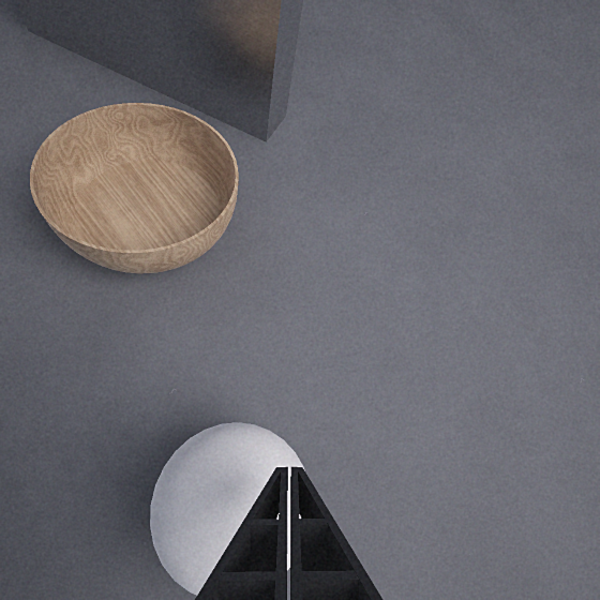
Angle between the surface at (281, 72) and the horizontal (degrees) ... 90
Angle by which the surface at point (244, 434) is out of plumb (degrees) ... 38
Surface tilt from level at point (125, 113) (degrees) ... 89
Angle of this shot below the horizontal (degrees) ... 62
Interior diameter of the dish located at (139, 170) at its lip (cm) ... 10.9
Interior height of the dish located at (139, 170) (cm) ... 3.7
